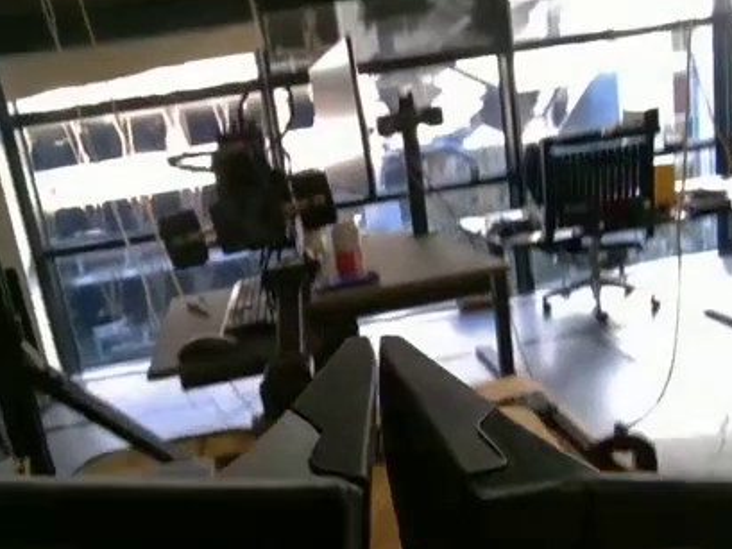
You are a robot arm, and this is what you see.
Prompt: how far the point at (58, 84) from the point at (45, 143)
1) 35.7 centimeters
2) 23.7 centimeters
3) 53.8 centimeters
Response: 1

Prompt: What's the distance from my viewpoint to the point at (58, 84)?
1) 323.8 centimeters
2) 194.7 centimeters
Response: 1

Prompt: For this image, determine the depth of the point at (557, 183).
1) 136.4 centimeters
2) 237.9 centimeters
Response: 2

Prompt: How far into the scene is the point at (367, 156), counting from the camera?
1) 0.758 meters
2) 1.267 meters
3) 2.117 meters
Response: 2

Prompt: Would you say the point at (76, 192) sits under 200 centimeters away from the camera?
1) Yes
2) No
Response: 2

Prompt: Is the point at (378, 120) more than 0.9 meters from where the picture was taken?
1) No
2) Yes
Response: 2

